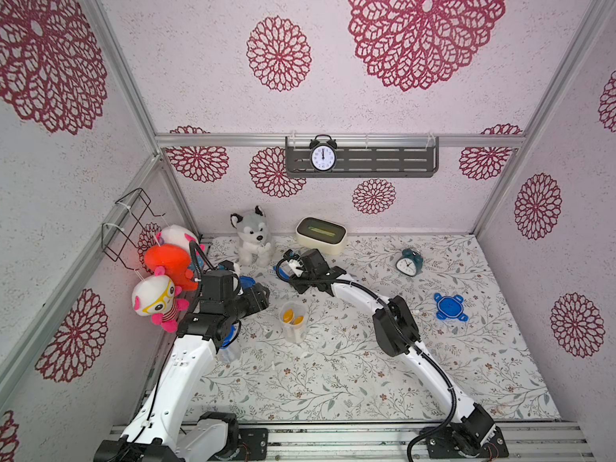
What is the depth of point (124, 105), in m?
0.836
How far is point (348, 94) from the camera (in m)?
0.860
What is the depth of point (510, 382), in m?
0.860
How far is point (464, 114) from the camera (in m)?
0.908
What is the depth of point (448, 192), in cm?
113.7
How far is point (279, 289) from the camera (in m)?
1.065
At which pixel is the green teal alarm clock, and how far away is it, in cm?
(410, 262), 106.8 cm
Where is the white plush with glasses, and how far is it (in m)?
(156, 294), 0.821 m
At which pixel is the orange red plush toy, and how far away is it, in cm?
(162, 259), 89.8 cm
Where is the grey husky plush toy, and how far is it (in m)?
(256, 246), 1.058 m
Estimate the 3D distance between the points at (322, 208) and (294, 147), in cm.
30.5
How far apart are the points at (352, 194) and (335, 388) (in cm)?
69.7
